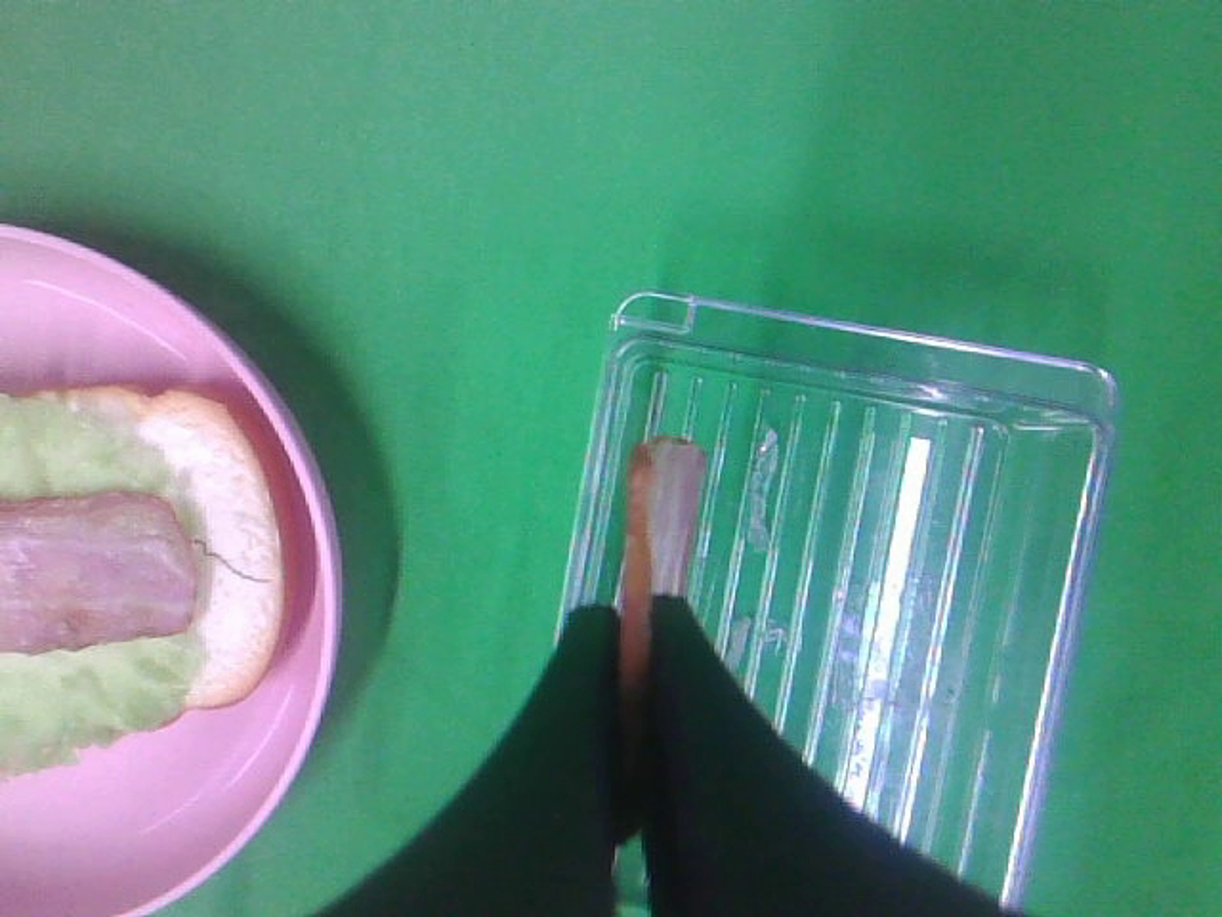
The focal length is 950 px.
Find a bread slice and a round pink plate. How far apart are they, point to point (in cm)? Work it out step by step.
Bread slice: pixel (222, 501), depth ≈ 27.7 cm
Round pink plate: pixel (117, 831), depth ≈ 29.8 cm
Offset in the image plane ≈ 11.1 cm
Depth offset = 29.8 - 27.7 = 2.1 cm
Total distance = √(offset in the image plane² + depth offset²) = √(11.1² + 2.1²) = 11.3 cm
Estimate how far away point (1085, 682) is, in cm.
30.2
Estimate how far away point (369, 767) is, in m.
0.307
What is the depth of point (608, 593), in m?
0.300
